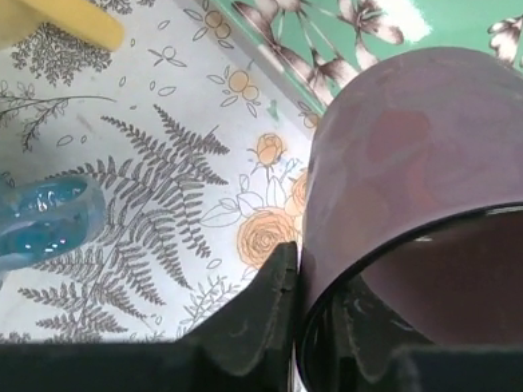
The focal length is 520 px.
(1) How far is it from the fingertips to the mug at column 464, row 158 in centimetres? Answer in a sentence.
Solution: The mug at column 464, row 158 is 5.9 centimetres away.
